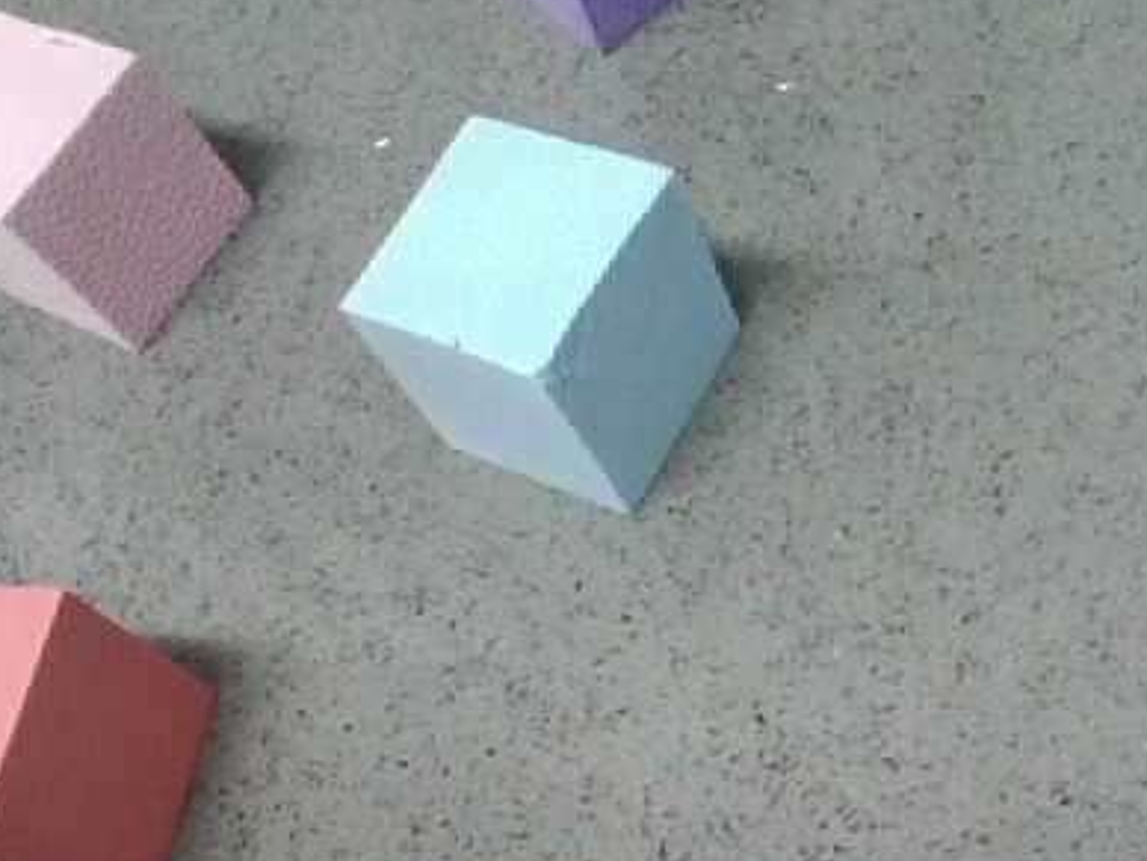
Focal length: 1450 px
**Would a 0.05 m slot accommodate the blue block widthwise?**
no

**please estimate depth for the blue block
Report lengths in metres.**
0.316 m from the camera.

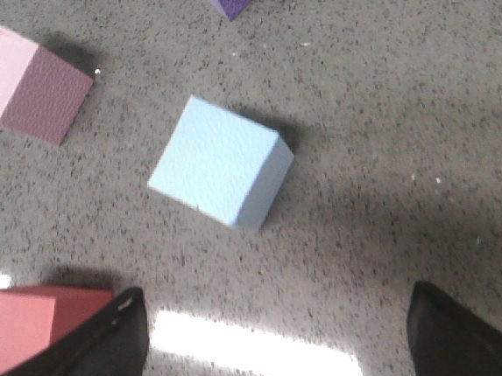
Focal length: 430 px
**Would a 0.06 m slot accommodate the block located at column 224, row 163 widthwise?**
no

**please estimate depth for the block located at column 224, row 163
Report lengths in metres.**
0.242 m from the camera.

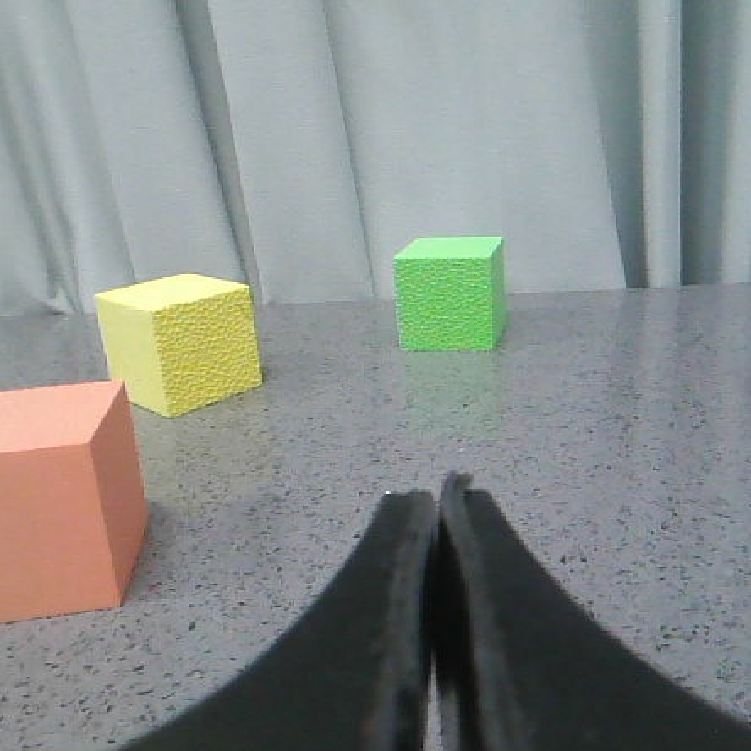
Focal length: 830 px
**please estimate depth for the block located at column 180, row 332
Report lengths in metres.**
0.438 m from the camera.

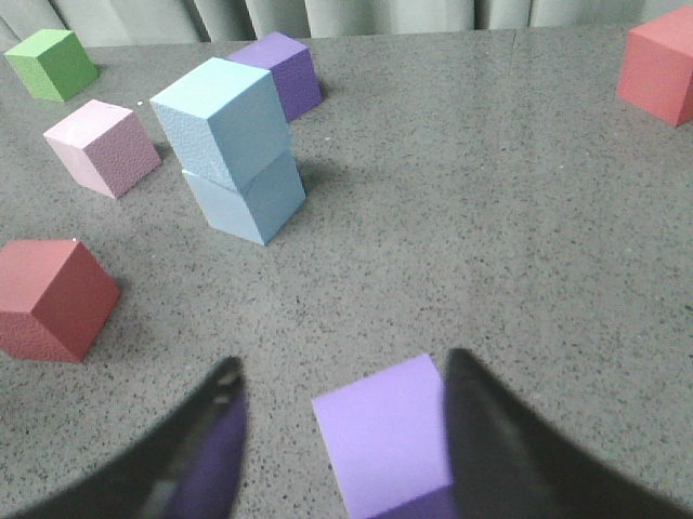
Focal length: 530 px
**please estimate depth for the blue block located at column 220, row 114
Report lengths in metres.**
0.336 m from the camera.

